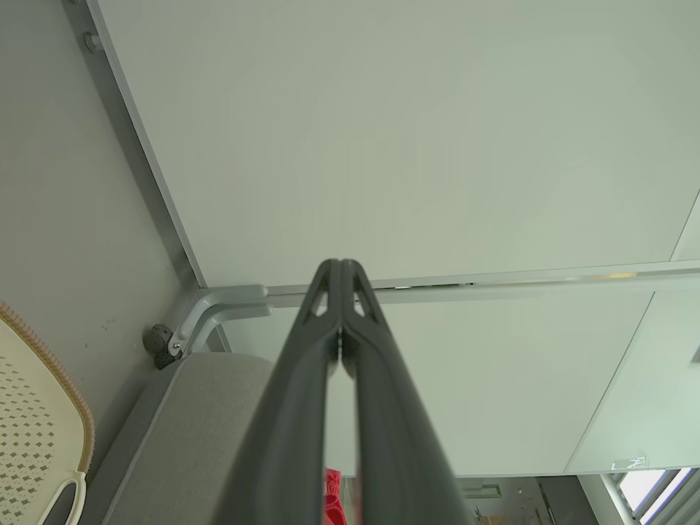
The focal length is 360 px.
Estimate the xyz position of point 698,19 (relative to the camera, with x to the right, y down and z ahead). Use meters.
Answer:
(0.571, -0.397, 0.561)

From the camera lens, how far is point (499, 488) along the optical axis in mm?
4771

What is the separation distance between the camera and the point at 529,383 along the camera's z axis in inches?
44.47

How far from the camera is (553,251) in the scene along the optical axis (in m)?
0.840

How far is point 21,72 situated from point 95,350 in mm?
478

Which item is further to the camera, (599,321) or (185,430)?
(599,321)

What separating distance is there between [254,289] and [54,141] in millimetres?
515

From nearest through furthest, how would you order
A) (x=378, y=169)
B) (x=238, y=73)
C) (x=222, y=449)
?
(x=222, y=449) < (x=238, y=73) < (x=378, y=169)

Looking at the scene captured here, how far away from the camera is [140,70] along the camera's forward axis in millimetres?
613

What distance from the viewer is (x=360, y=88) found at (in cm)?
63.4

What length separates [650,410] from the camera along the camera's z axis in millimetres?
1210

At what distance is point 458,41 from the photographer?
589 mm

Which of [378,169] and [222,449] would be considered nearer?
[222,449]

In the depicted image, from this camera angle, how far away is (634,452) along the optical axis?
4.512ft

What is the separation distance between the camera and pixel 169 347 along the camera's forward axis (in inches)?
30.56

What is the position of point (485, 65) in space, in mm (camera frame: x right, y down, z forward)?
(234, -338, 610)

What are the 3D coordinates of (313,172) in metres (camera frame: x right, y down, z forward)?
(-0.073, -0.187, 0.731)

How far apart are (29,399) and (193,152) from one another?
502mm

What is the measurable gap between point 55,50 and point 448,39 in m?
0.671

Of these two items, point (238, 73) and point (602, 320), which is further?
point (602, 320)

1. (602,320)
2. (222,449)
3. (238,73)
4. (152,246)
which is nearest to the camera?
(222,449)

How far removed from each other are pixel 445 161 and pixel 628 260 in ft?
1.710

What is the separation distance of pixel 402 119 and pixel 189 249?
1.867 ft
